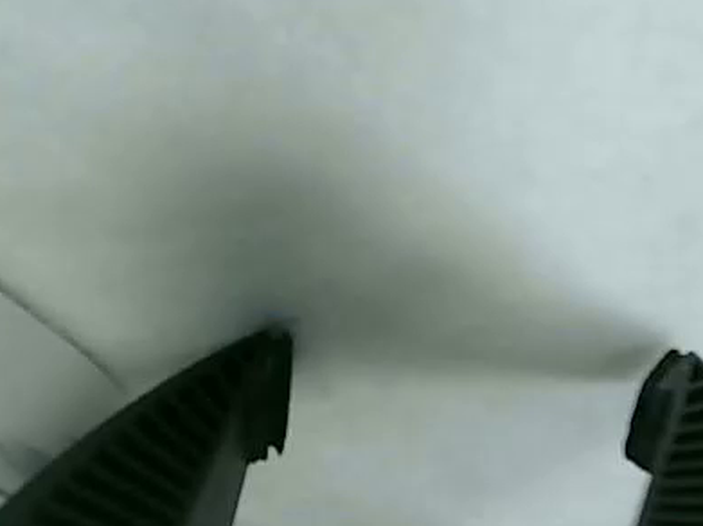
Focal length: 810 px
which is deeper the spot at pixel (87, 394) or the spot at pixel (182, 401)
spot at pixel (87, 394)
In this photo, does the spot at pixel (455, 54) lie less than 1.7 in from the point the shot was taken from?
No
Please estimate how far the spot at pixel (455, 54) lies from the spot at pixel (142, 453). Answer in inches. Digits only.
2.4
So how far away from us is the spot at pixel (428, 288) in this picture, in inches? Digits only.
4.9
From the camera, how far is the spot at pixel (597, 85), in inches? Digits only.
3.9
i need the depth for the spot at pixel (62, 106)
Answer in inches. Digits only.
3.9
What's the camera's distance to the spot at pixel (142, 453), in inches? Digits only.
3.9
